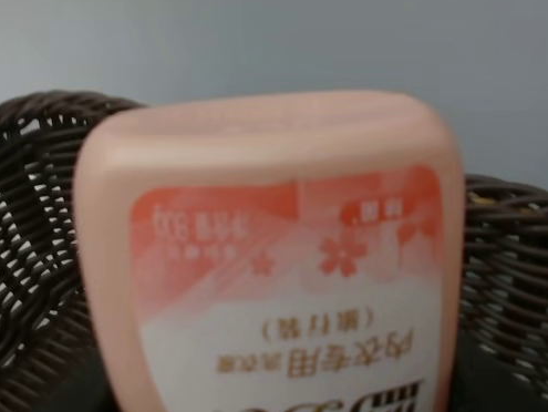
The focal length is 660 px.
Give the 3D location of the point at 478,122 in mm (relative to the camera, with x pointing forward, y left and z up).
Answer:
(407, -124, 51)

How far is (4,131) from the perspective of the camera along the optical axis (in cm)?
32.3

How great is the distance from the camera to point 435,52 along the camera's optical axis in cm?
38.5

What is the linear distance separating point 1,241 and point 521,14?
290 millimetres

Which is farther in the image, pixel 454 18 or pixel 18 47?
pixel 18 47

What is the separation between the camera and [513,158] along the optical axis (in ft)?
1.363

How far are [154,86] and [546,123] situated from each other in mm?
264

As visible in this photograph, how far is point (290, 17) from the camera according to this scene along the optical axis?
40.1 centimetres

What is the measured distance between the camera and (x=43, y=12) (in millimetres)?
468

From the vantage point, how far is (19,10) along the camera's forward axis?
47.4 cm

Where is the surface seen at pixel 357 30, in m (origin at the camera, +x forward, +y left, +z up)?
(0.392, -0.049, 0.103)

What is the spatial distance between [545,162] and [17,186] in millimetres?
301

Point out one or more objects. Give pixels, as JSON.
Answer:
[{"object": "bottle", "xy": [286, 277]}]

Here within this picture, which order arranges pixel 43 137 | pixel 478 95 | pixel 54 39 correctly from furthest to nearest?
pixel 54 39
pixel 478 95
pixel 43 137

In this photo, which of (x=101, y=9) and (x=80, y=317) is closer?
(x=80, y=317)

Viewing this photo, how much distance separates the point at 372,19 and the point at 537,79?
97mm

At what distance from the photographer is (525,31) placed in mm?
357

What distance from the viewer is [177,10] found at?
1.400 ft
